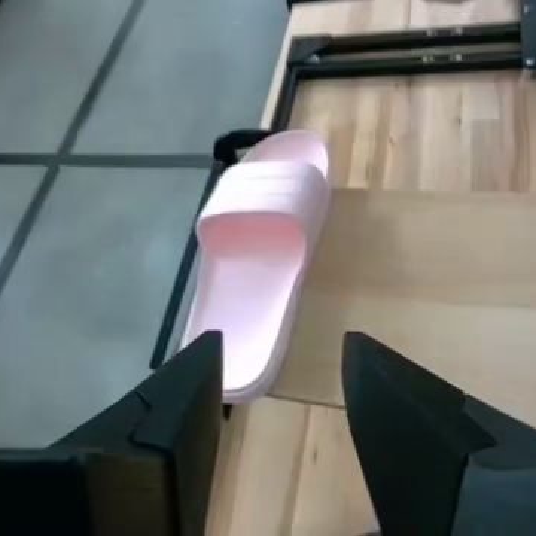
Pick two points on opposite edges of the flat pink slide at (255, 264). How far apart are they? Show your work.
True size ~ 9.5 cm
Endpoints: (198, 247), (303, 278)
Size in pixels = sqrt((303 - 198)**2 + (278 - 247)**2) = 109 px
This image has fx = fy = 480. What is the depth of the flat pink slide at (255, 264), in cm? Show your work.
Distance = focal length * true size / size in pixels = 480 * 9.5 / 109 = 41.8 cm
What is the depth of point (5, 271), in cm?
196.5
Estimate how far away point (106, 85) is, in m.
2.428
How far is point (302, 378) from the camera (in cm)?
36.9
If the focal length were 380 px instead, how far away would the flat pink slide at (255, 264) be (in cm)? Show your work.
Distance = focal length * true size / size in pixels = 380 * 9.5 / 109 = 33.1 cm
